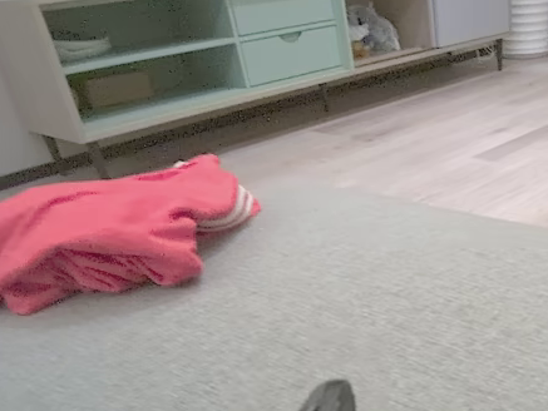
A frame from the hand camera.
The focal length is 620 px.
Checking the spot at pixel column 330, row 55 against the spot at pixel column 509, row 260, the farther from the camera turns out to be the spot at pixel column 330, row 55.
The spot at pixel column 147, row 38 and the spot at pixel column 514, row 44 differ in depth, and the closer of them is the spot at pixel column 147, row 38.
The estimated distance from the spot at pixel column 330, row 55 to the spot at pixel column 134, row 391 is 2.19 meters.
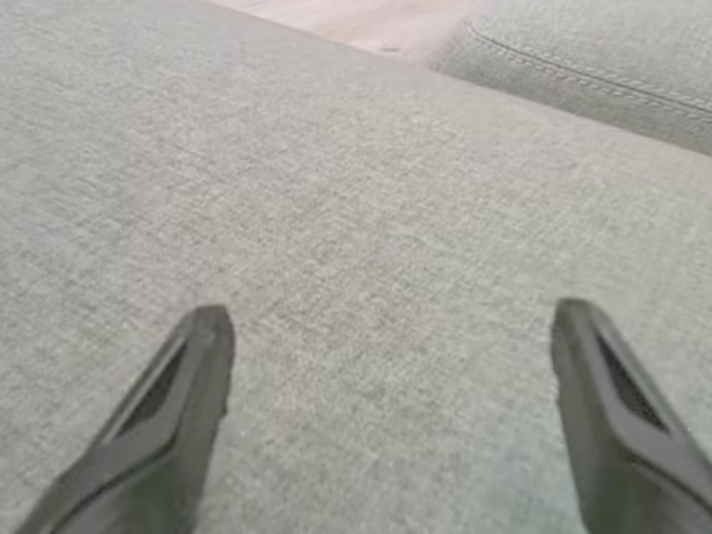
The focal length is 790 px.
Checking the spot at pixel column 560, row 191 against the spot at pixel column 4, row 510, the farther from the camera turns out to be the spot at pixel column 560, row 191.
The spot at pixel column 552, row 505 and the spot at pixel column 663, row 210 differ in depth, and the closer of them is the spot at pixel column 552, row 505.
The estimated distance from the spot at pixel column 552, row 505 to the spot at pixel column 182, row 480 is 0.05 meters.
